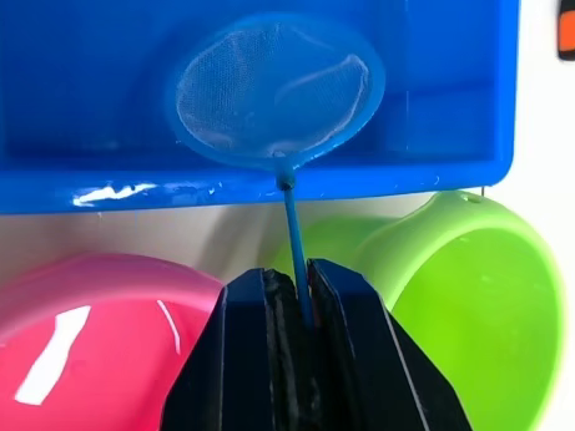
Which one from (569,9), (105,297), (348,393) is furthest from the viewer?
(569,9)

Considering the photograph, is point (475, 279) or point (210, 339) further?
point (475, 279)

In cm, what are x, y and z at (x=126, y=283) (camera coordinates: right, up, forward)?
(-4.8, -2.0, 14.2)

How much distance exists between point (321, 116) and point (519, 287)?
0.382ft

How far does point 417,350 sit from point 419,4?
0.638 ft

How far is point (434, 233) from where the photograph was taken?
0.550 feet

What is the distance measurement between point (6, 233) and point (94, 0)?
0.291ft

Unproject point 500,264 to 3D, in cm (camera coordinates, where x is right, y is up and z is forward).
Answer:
(8.7, -2.0, 20.7)

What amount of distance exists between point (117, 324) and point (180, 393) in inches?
5.33

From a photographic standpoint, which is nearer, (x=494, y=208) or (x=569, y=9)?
(x=494, y=208)

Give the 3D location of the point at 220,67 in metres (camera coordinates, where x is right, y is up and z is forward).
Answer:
(-0.023, 0.051, 0.168)

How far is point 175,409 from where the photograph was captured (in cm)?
6.1

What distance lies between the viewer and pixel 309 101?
0.163 m

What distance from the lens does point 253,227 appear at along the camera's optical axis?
0.220 m

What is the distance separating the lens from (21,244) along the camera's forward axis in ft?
0.565

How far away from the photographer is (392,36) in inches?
9.17

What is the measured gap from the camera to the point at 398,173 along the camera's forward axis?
6.83 inches

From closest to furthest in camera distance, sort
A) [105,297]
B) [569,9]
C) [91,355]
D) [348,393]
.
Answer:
1. [348,393]
2. [105,297]
3. [91,355]
4. [569,9]

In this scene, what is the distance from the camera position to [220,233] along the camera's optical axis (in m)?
0.212

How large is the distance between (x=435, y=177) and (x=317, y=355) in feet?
0.408

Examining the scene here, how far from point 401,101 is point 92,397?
0.606ft

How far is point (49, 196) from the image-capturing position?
0.109 metres

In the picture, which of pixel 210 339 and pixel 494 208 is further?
pixel 494 208
